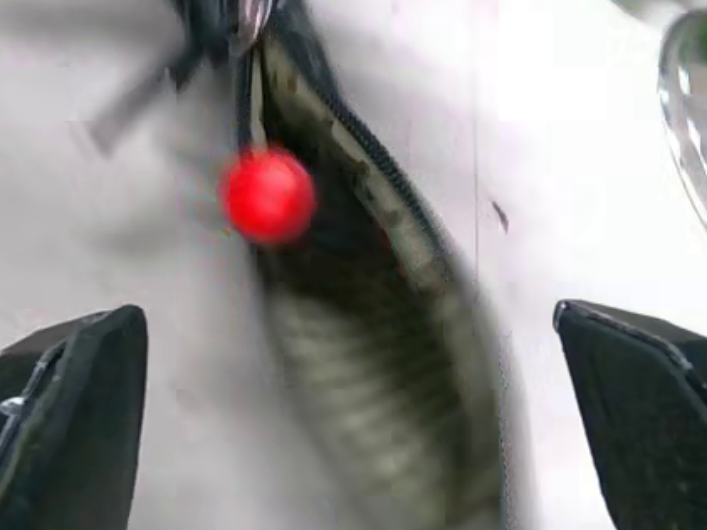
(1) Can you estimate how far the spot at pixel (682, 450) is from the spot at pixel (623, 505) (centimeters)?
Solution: It's about 1.8 centimeters.
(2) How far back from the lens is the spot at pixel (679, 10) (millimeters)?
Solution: Close to 454 millimeters.
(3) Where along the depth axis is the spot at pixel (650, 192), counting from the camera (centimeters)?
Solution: Its depth is about 39.2 centimeters.
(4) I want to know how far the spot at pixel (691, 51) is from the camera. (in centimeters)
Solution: Roughly 41.9 centimeters.
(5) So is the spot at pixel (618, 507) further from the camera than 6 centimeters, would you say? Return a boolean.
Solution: True
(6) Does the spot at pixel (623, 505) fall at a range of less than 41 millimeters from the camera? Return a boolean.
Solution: False
